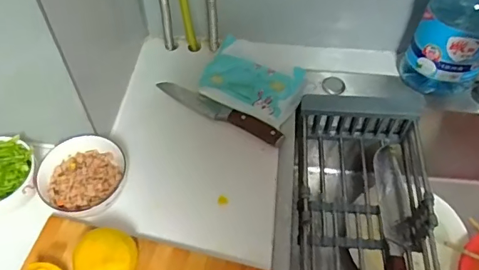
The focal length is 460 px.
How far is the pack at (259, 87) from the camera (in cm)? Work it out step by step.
Opposite edges: (209, 62), (298, 102)
Physical span across the line of sight ≈ 14.7 cm
Apparent span = √((298 - 209)² + (102 - 62)²) = 98 px
Distance from the camera = focal length · physical span / apparent span = 460 · 14.7 / 98 = 69.0 cm
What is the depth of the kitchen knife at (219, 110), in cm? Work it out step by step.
Opposite edges: (155, 85), (282, 139)
Physical span across the line of sight ≈ 21.4 cm
Apparent span = √((282 - 155)² + (139 - 85)²) = 138 px
Distance from the camera = focal length · physical span / apparent span = 460 · 21.4 / 138 = 71.3 cm
